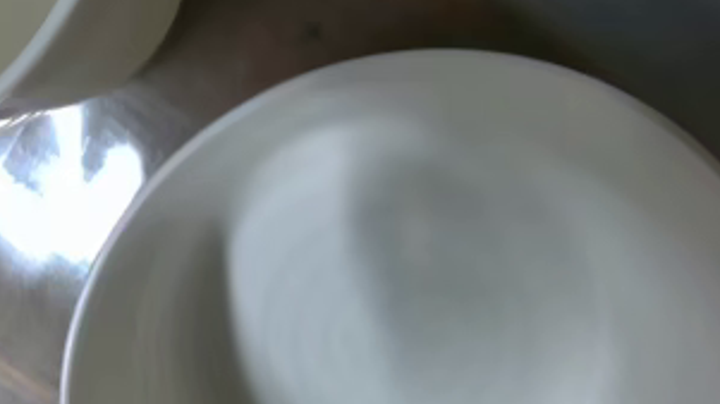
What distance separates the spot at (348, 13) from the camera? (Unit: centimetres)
Roughly 16.5 centimetres.

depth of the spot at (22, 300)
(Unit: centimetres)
Depth: 16.8 centimetres.

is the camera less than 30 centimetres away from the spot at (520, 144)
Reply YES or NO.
YES

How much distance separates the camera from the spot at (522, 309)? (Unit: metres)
The camera is 0.178 metres from the spot at (522, 309).

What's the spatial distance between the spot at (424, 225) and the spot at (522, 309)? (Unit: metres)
My estimate is 0.029 metres.

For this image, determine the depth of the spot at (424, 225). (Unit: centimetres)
17.3 centimetres, roughly.

